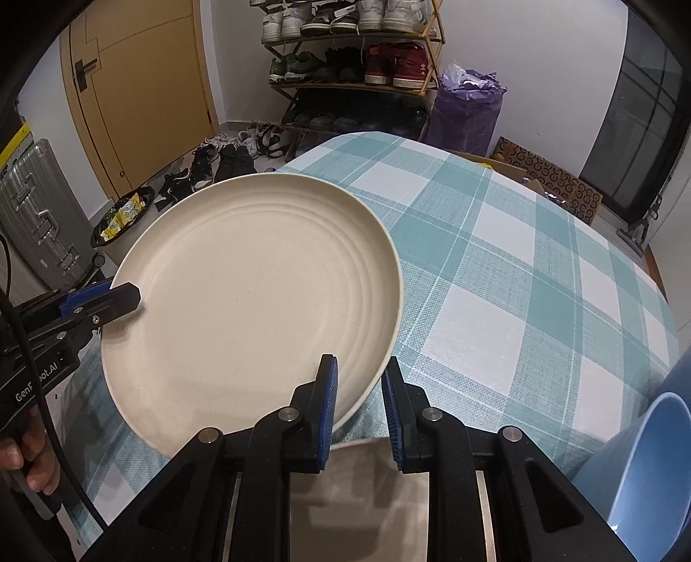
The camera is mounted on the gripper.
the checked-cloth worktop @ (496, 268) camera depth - 22.9cm
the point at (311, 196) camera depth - 17.9cm
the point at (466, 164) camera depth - 34.2cm
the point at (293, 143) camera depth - 113.0cm
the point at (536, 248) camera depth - 24.9cm
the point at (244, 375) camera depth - 13.2cm
